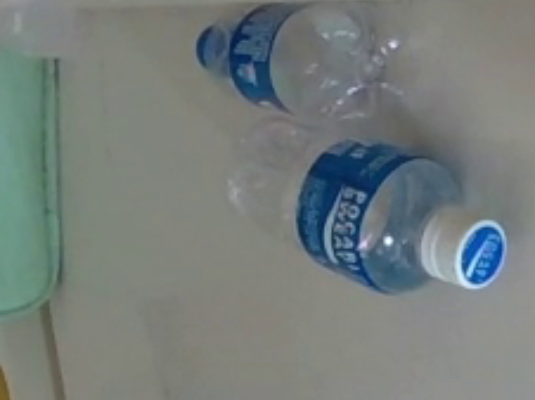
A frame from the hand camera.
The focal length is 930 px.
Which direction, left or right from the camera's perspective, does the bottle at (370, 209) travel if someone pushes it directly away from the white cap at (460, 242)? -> left
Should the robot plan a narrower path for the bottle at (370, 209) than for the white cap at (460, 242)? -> no
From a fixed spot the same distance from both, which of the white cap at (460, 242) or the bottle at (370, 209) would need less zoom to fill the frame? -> the bottle
